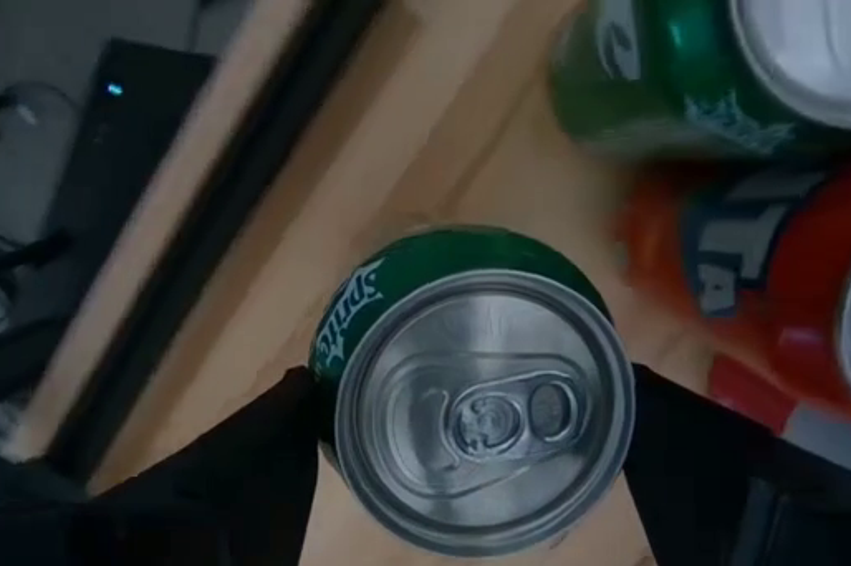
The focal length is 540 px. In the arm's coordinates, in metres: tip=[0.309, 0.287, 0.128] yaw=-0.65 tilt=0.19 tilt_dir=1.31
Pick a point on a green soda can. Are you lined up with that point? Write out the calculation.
Green soda can: pixel (471, 364)
Spot straight below the gripper: (455, 396)
Gap right in the picture ≈ 0.002 m
Gap up in the picture ≈ 0.010 m
Picture right, in the arm's axes = (cos(yaw), sin(yaw)) = (cos(-0.65), sin(-0.65)) = (0.796, -0.605)
Picture up, in the arm's axes = (-sin(yaw), cos(yaw)) = (0.605, 0.796)
Move = gap right × picture right + gap up × picture up = 0.002 × (0.796, -0.605) + 0.010 × (0.605, 0.796) = (0.008, 0.007) m
New position = tip + move = (0.309, 0.287) + (0.008, 0.007) = (0.317, 0.294) m
Length of the move = √(0.008² + 0.007²) = 0.011 m
Lined up (within 0.02 m)? 0.011 < 0.02, so yes
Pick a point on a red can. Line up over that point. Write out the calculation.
Red can: pixel (772, 250)
Spot straight below the gripper: (455, 396)
Gap right in the picture ≈ 0.072 m
Gap up in the picture ≈ 0.028 m
Picture right, in the arm's axes = (cos(yaw), sin(yaw)) = (cos(-0.65), sin(-0.65)) = (0.796, -0.605)
Picture up, in the arm's axes = (-sin(yaw), cos(yaw)) = (0.605, 0.796)
Move = gap right × picture right + gap up × picture up = 0.072 × (0.796, -0.605) + 0.028 × (0.605, 0.796) = (0.074, -0.021) m
New position = tip + move = (0.309, 0.287) + (0.074, -0.021) = (0.383, 0.266) m
Length of the move = √(0.074² + (-0.021)²) = 0.077 m
Lined up before moving (within 0.02 m)? 0.077 ≥ 0.02, so no
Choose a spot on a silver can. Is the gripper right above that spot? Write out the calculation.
Silver can: pixel (838, 52)
Spot straight below the gripper: (455, 396)
Gap right in the picture ≈ 0.064 m
Gap up in the picture ≈ 0.064 m
Picture right, in the arm's axes = (cos(yaw), sin(yaw)) = (cos(-0.65), sin(-0.65)) = (0.796, -0.605)
Picture up, in the arm's axes = (-sin(yaw), cos(yaw)) = (0.605, 0.796)
Move = gap right × picture right + gap up × picture up = 0.064 × (0.796, -0.605) + 0.064 × (0.605, 0.796) = (0.090, 0.012) m
New position = tip + move = (0.309, 0.287) + (0.090, 0.012) = (0.399, 0.299) m
Length of the move = √(0.090² + 0.012²) = 0.091 m
Lined up (within 0.02 m)? 0.091 ≥ 0.02, so no
